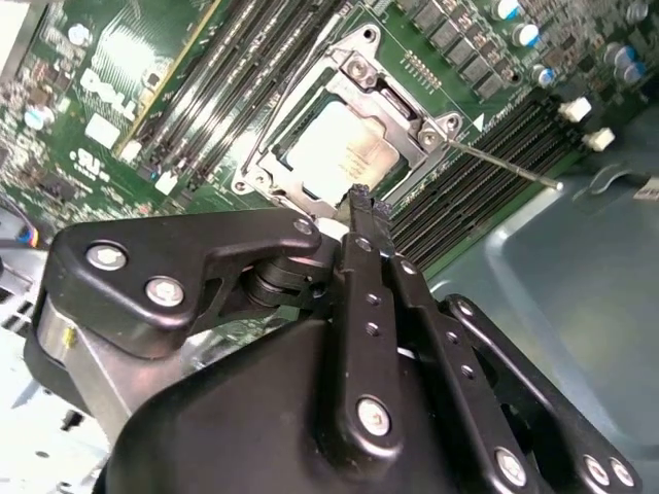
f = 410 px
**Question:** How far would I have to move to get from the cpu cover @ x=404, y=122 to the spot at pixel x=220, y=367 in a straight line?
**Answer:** 0.152 m

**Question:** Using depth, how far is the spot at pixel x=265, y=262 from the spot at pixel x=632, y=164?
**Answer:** 0.175 m

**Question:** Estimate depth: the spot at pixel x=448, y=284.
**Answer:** 0.230 m

